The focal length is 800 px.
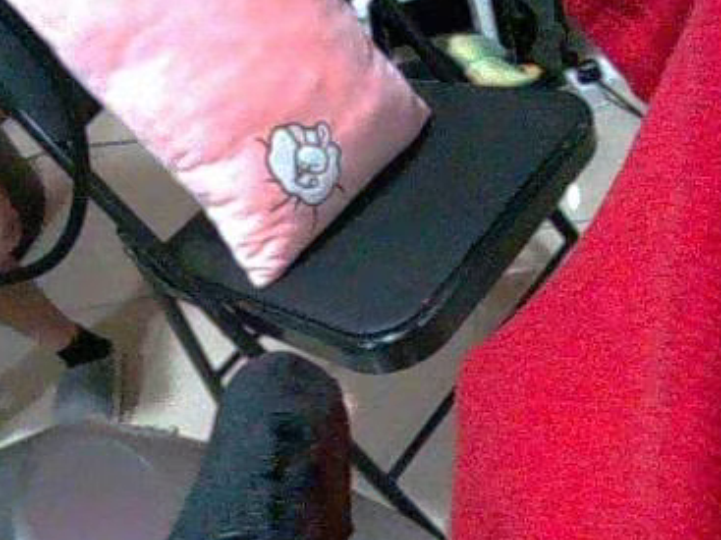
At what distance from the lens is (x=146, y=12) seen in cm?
71.3

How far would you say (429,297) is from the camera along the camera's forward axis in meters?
0.719

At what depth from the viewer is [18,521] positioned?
283 millimetres

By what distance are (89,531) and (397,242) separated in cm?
52.6

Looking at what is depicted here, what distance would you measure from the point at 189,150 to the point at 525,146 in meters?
0.344

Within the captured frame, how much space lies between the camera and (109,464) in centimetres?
31.8

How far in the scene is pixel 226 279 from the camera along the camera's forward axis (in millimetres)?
832

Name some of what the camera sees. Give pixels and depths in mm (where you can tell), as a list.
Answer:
- red cloth (672, 370)
- pink pillow (203, 46): 725 mm

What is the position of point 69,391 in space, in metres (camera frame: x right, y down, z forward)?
(-0.504, 0.213, 1.362)

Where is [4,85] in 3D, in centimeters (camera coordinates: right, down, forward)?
(-33.0, -17.0, 74.6)

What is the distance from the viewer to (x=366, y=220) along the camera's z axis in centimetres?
82.5

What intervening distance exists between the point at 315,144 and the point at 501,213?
7.62 inches

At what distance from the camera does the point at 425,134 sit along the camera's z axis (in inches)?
35.62

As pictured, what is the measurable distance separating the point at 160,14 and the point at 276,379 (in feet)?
2.269

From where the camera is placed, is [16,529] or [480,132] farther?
[480,132]

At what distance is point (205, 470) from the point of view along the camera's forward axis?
76 millimetres
